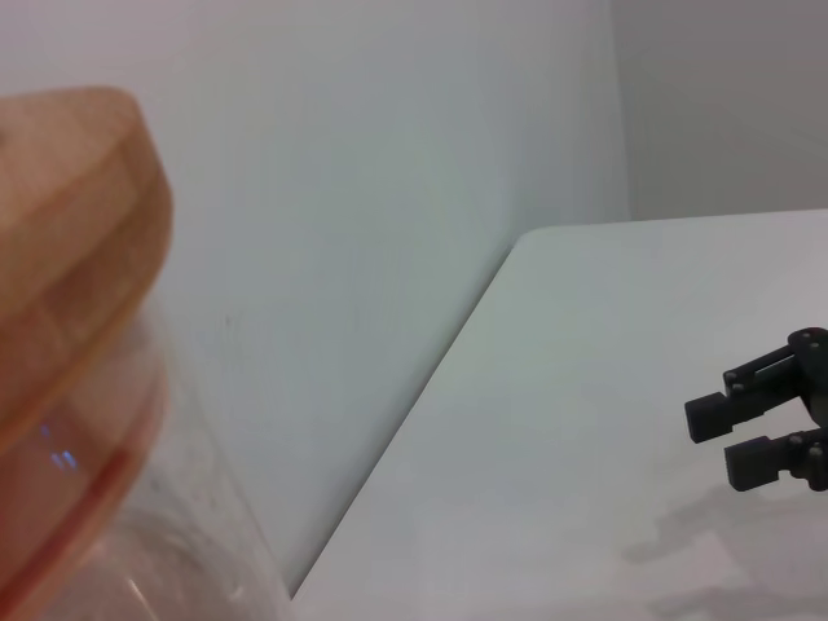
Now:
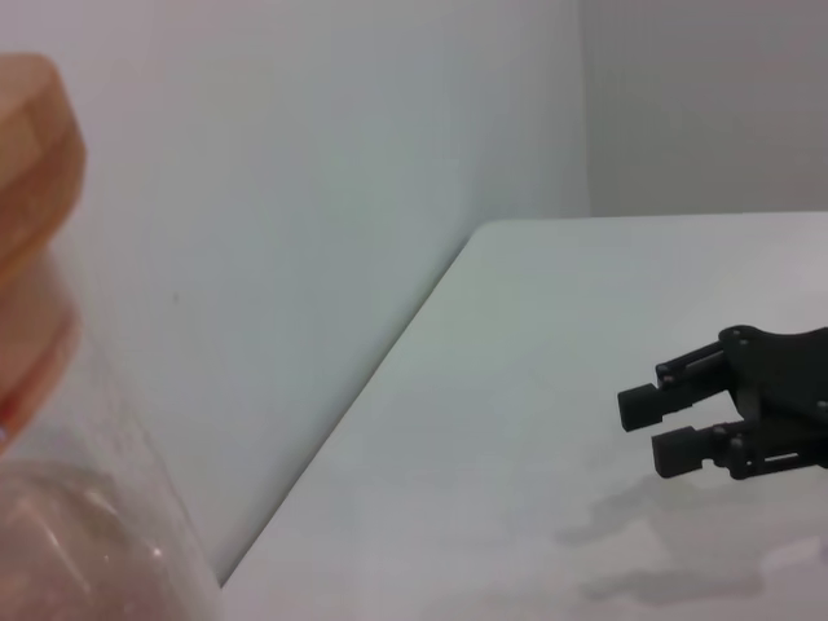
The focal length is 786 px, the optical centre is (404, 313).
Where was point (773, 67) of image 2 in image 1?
[816, 65]
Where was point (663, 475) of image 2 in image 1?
[737, 488]
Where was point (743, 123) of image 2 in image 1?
[787, 123]
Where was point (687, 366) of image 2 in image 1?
[756, 373]
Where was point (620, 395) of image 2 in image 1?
[687, 405]
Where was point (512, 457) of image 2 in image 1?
[569, 470]
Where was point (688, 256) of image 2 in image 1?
[741, 259]
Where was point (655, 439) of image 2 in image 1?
[728, 450]
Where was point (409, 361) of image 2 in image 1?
[456, 373]
